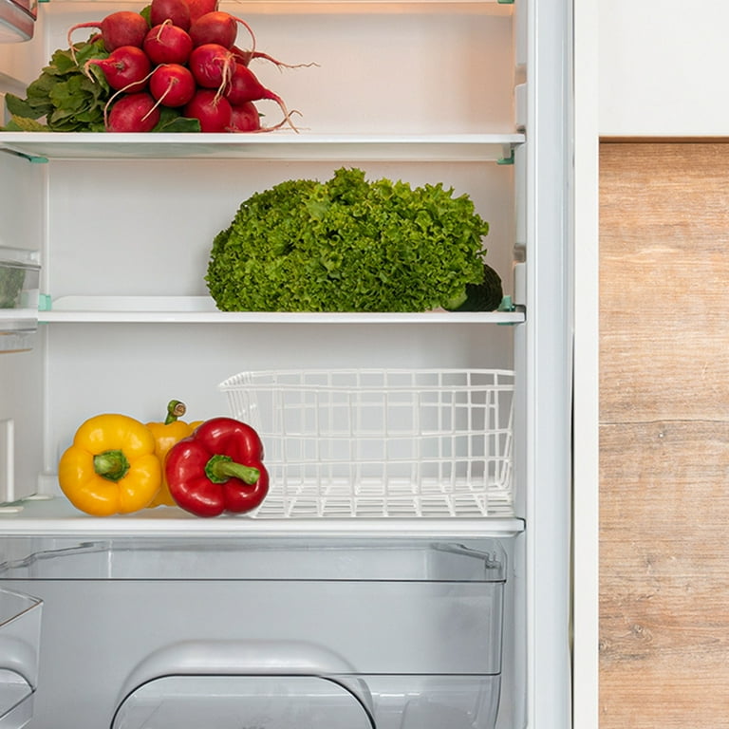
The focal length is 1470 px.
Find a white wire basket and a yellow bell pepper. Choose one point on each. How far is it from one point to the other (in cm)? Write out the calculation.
White wire basket: pixel (381, 440), depth ≈ 150.2 cm
Yellow bell pepper: pixel (167, 441), depth ≈ 136.4 cm
Offset across the image ≈ 19.9 cm
Depth offset = 150.2 - 136.4 = 13.8 cm
Straight-line distance = √(offset across the image² + depth offset²) = √(19.9² + 13.8²) = 24.2 cm
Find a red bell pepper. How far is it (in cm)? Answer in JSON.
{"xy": [217, 469], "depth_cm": 127.7}
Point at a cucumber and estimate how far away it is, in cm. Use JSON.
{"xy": [479, 294], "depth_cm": 136.1}
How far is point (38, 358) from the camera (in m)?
1.476
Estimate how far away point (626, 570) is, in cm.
128.5
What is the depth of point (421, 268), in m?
1.276
